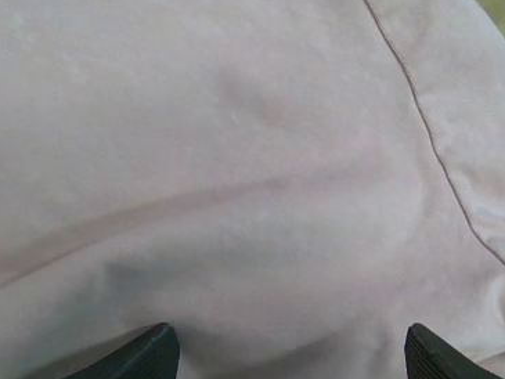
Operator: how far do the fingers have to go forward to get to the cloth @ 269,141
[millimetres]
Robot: 58 mm.
